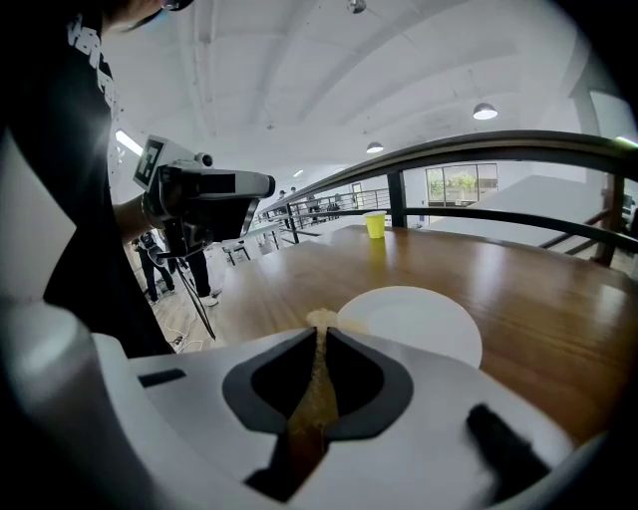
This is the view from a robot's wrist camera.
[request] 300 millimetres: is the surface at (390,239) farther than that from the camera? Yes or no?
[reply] yes
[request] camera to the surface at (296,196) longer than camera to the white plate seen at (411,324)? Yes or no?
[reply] yes
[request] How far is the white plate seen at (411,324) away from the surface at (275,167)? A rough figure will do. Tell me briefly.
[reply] Roughly 5310 millimetres.
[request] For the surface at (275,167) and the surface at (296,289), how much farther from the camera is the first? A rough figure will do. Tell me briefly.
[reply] Around 4028 millimetres deeper.
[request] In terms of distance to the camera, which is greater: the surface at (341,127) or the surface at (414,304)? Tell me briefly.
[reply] The surface at (341,127) is farther.
